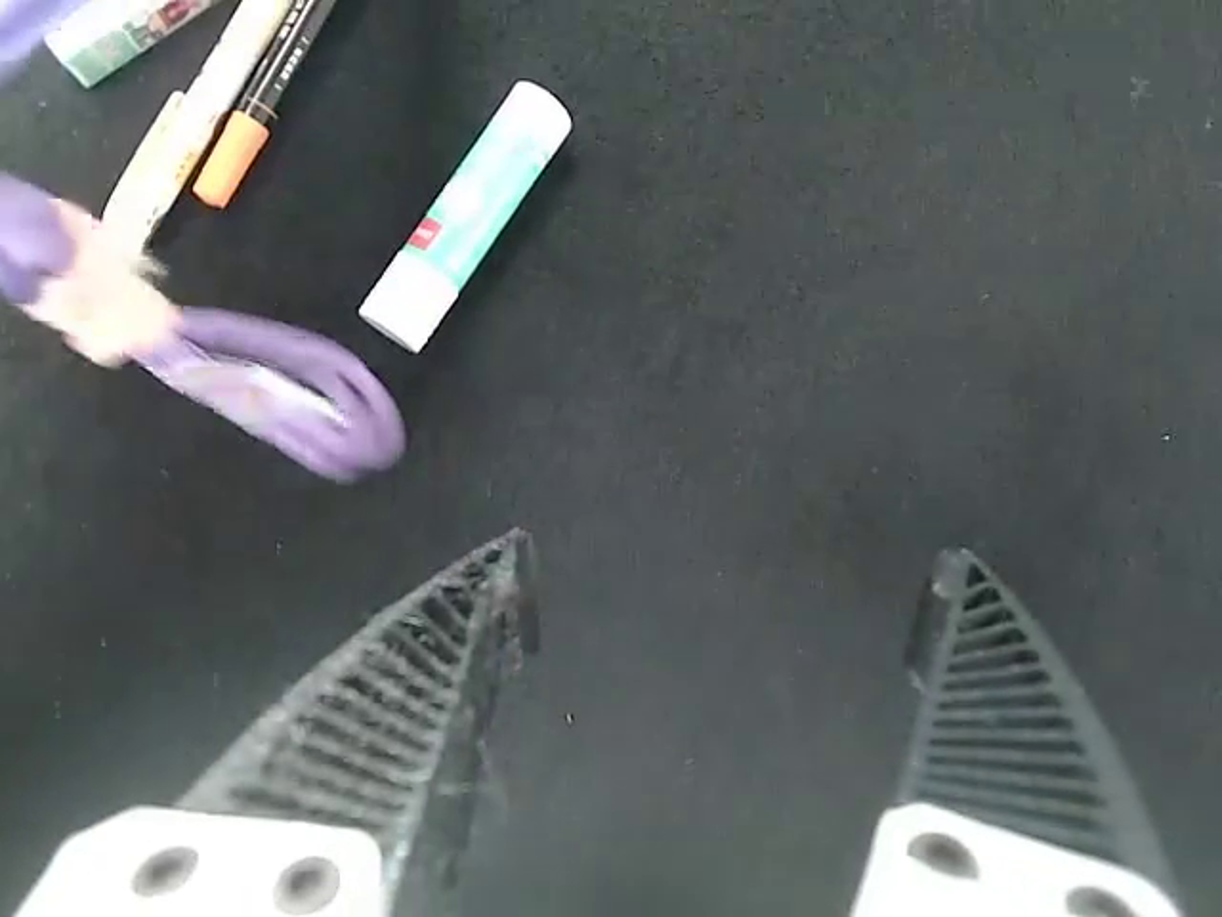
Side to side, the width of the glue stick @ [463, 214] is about 0.7 inches.
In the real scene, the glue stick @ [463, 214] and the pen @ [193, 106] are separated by 3.2 inches, point to point.
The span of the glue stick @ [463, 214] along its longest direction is 3.3 inches.
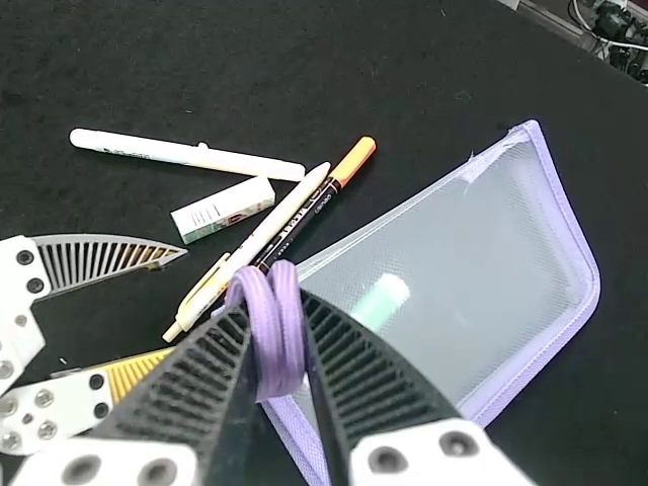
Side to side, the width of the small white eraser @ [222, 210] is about 0.8 inches.
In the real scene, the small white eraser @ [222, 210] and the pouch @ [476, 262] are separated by 6.3 inches, point to point.
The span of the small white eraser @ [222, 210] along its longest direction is 2.4 inches.
